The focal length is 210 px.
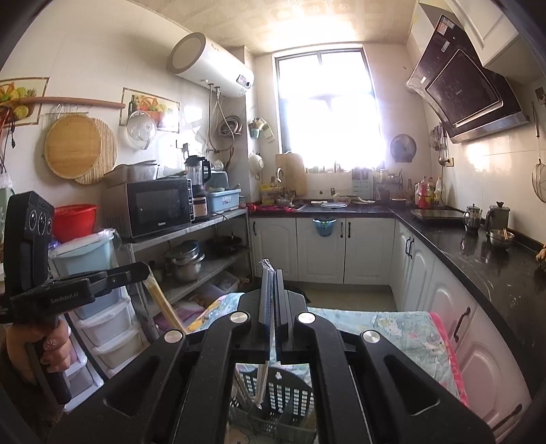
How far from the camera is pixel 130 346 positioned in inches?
29.32

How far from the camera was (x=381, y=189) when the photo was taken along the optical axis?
6.038ft

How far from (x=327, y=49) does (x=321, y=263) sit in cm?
248.9

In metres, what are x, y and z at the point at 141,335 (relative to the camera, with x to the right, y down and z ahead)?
(-0.695, 0.596, 0.847)

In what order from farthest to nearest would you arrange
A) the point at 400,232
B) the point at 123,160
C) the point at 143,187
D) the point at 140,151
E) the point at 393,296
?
1. the point at 393,296
2. the point at 400,232
3. the point at 140,151
4. the point at 123,160
5. the point at 143,187

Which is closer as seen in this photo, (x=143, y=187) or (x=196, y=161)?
(x=143, y=187)

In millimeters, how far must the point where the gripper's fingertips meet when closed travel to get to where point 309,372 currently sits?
415

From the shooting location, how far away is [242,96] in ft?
6.24

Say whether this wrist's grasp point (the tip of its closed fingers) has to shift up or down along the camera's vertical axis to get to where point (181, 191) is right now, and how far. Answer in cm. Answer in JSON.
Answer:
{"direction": "up", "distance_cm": 21.7}

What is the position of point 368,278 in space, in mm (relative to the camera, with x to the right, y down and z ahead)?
(832, 464, 1614)

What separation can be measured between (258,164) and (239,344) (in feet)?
7.07

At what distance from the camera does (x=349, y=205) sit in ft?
5.87

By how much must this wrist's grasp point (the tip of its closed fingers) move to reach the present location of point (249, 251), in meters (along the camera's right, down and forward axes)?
(-0.201, 0.210, 1.750)

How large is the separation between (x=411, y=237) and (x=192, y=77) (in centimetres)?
198.3

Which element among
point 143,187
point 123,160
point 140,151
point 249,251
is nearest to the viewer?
point 143,187

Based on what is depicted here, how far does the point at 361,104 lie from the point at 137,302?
261.4 centimetres

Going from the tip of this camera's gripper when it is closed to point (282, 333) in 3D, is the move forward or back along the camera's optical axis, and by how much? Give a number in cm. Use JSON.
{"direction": "back", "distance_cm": 5.6}

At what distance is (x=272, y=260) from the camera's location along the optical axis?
74.30 inches

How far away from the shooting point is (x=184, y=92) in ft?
4.84

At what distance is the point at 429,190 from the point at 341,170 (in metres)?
0.94

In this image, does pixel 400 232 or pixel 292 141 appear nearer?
pixel 400 232

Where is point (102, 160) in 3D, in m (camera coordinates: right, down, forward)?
(-0.981, -0.371, 0.883)

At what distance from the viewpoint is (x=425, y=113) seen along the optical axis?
1.52 m

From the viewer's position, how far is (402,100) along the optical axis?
1.60 metres

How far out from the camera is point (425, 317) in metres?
0.48

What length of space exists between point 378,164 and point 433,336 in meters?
1.88

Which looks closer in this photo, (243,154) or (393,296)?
(393,296)
